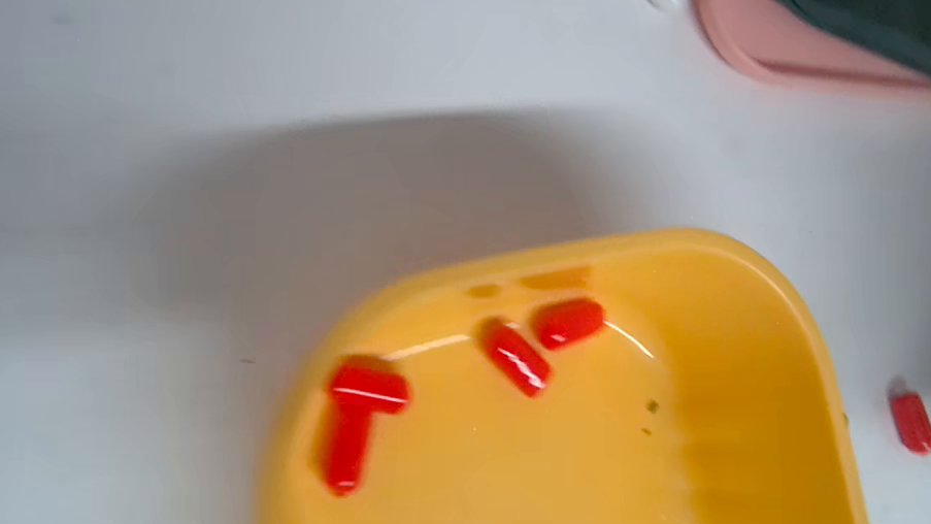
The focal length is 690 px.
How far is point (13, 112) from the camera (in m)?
0.188
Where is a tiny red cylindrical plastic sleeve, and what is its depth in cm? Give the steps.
Position in the image: (518, 360)
Endpoints: (485, 326), (544, 386)
Size in the image = sqrt((544 - 485)^2 + (386 - 326)^2) = 84 px
Actual size ≈ 2.7 cm
Distance from the camera = focal length * actual size / size in the image = 690 * 2.7 / 84 = 22.2 cm
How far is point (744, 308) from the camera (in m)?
0.210
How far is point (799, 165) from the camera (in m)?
0.297
